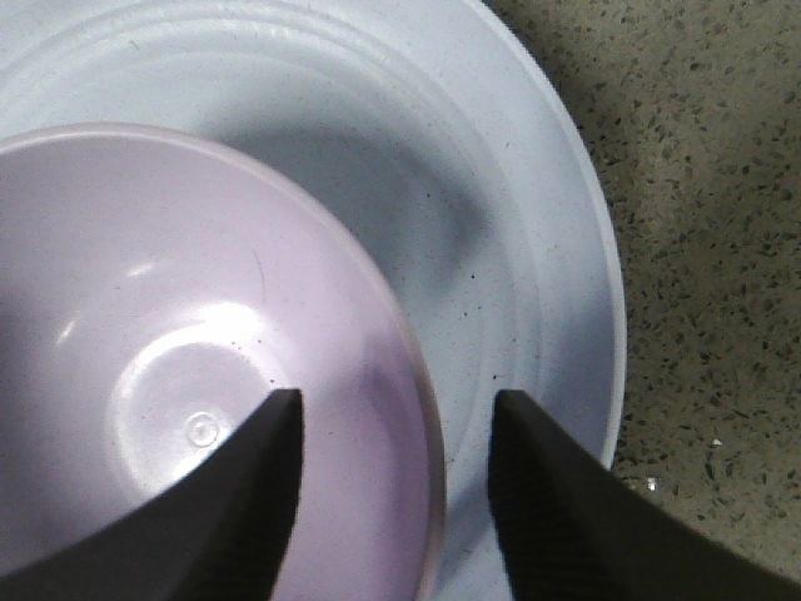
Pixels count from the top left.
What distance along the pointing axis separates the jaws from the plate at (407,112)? 0.074 meters
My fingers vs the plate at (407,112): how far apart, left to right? right: 0.003 meters
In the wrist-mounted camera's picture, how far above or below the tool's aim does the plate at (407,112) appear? up: 0.053 meters
